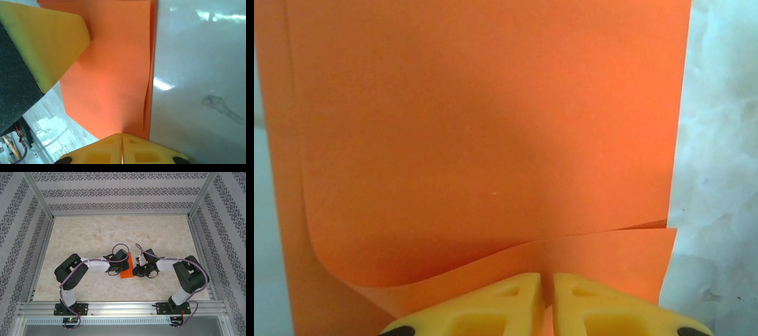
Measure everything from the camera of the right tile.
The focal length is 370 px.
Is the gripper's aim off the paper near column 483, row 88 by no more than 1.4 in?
no

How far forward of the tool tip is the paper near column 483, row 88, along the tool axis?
Something like 0.5 cm.

